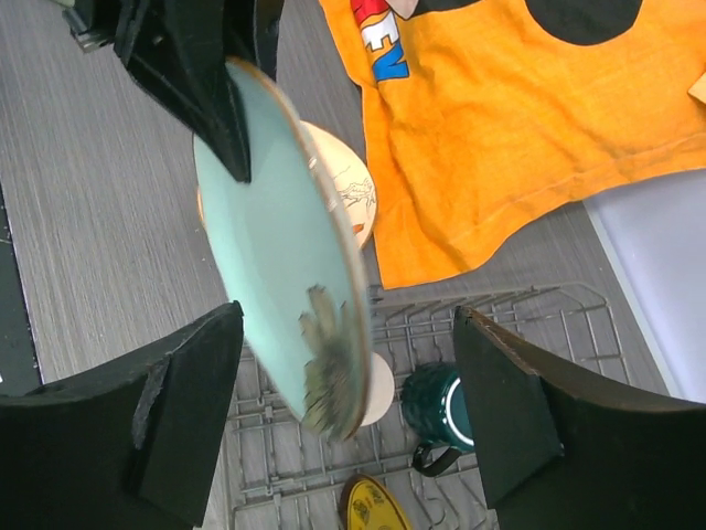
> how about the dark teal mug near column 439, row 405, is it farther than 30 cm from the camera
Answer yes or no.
Yes.
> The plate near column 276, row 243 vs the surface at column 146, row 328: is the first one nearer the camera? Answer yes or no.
Yes.
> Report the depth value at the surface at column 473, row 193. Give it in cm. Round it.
~49 cm.
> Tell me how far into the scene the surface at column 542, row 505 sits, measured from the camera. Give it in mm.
~80 mm.
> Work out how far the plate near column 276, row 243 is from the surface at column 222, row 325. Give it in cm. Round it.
~11 cm.
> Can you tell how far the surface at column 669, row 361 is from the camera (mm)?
~602 mm.
